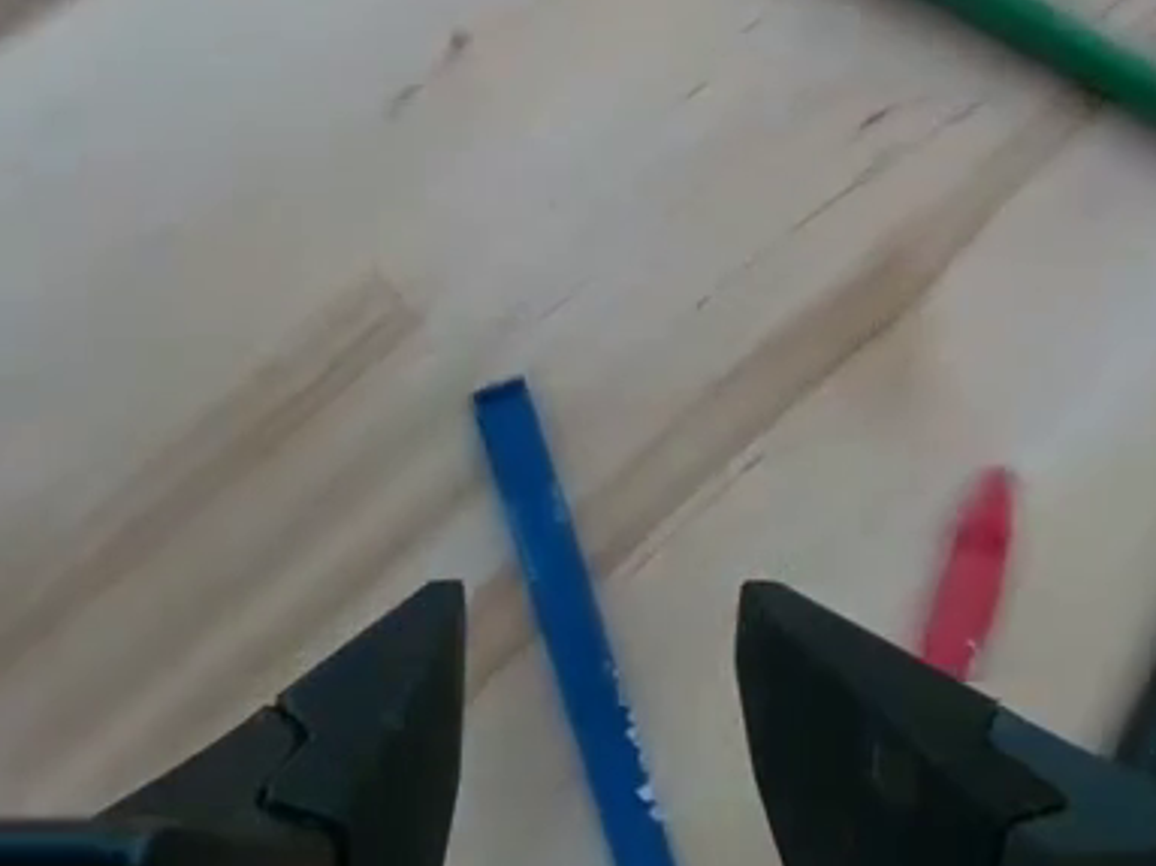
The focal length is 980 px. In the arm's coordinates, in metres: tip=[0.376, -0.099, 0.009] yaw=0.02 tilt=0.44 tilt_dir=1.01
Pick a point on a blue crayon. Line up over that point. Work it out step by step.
Blue crayon: at (578, 662)
Where the gripper would land: (563, 606)
Error right in the image ≈ 0.002 m
Error up in the image ≈ -0.007 m
Image right, in the arm's axes = (cos(yaw), sin(yaw)) = (cos(0.02), sin(0.02)) = (1.000, 0.020)
Image up, in the arm's axes = (-sin(yaw), cos(yaw)) = (-0.020, 1.000)
Move = error right * image right + error up * image up = 0.002 * (1.000, 0.020) + (-0.007) * (-0.020, 1.000) = (0.002, -0.007) m
Goal = tip + move = (0.376, -0.099) + (0.002, -0.007) = (0.378, -0.106) m
Distance to move = sqrt(0.002^2 + (-0.007)^2) = 0.007 m
Lined up already (within 0.02 m)? 0.007 < 0.02, so yes
